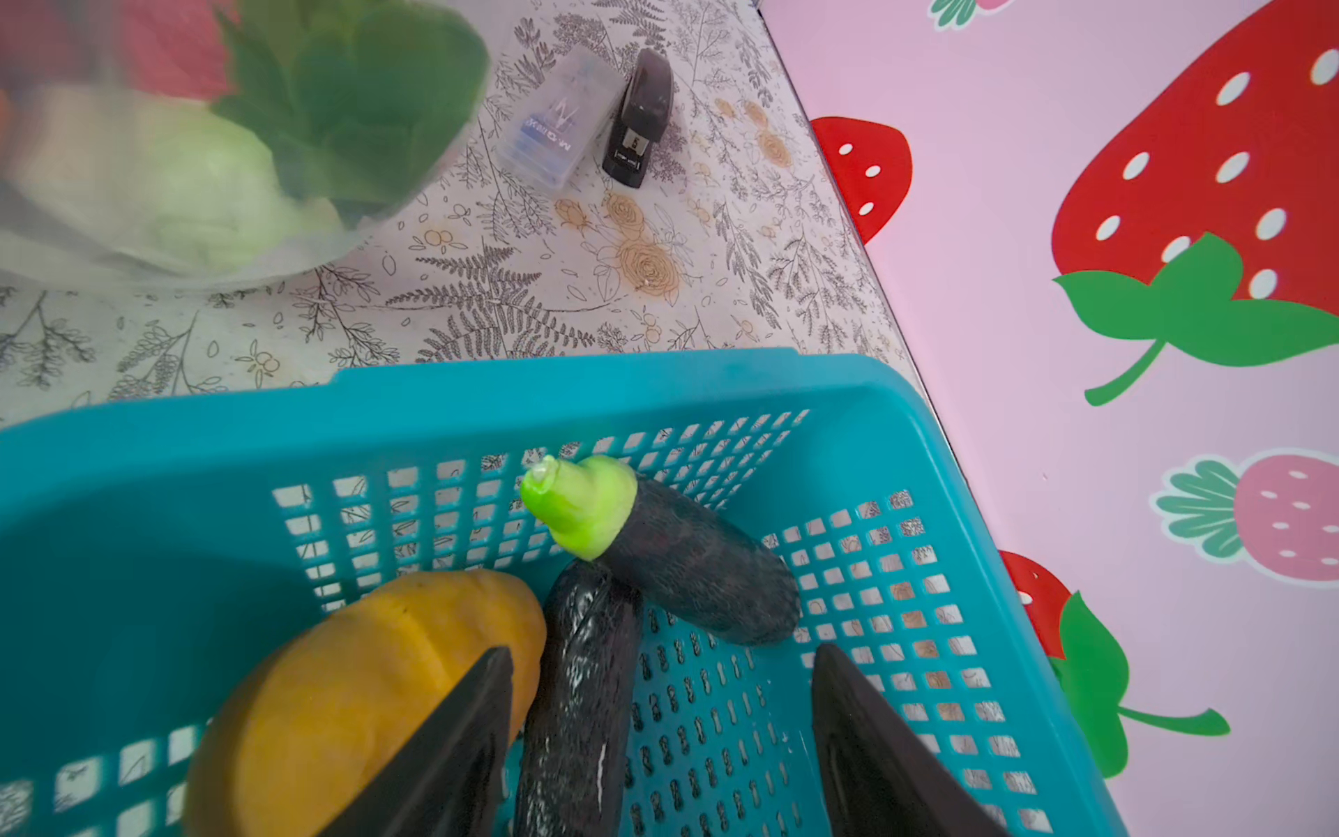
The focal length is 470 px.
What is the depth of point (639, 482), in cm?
14.2
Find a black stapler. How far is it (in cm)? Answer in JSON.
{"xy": [642, 116], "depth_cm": 29.0}
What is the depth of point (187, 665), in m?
0.109
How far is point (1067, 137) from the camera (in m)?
0.340
